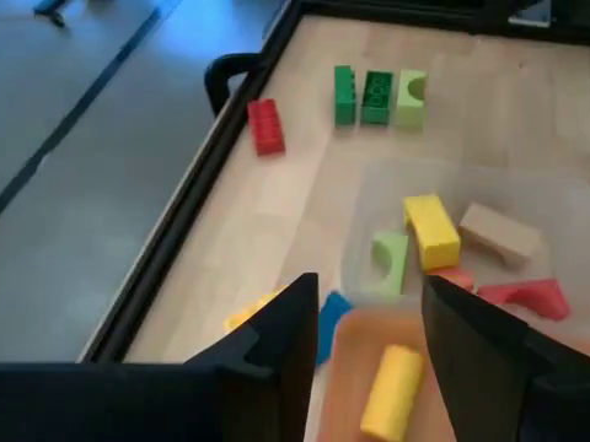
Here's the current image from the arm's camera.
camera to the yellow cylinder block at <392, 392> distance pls 10.4 inches
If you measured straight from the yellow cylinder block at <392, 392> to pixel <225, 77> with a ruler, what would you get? 15.2 inches
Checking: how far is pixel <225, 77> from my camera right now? 18.9 inches
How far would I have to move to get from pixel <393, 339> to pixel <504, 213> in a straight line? 6.7 inches
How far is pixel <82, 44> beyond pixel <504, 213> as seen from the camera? 68.5 inches
